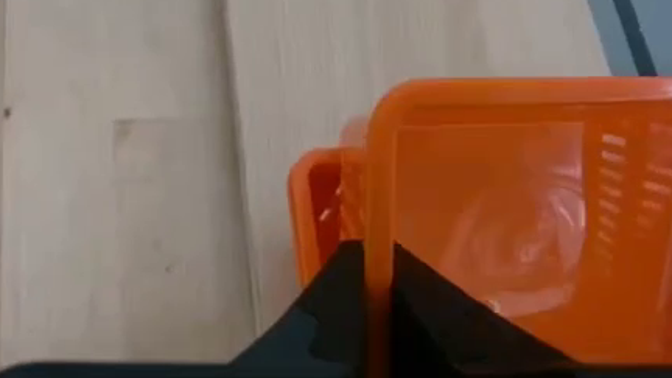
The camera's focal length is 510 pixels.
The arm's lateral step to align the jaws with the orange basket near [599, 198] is 0.088 m right.
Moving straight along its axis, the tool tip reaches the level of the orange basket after 0.064 m.
